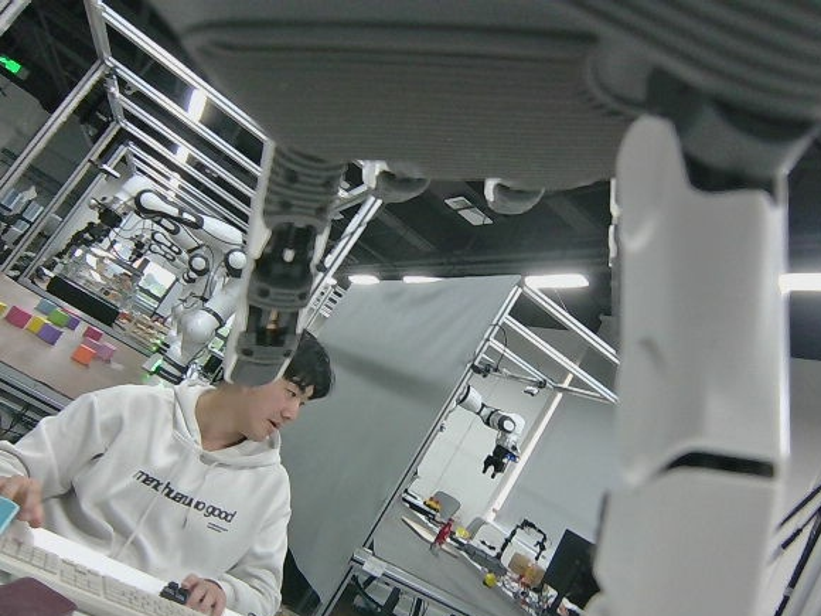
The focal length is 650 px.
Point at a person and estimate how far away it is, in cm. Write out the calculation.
Location: (169, 482)
Opposite edges: (38, 424), (289, 483)
Size in the image = sqrt((289 - 38)^2 + (483 - 424)^2) = 258 px
Physical size ≈ 52.0 cm
Depth = focal length * physical size / size in the image = 650 * 52.0 / 258 = 131.0 cm
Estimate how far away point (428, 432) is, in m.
2.468
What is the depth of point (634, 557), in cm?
8.8
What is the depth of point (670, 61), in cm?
7.4
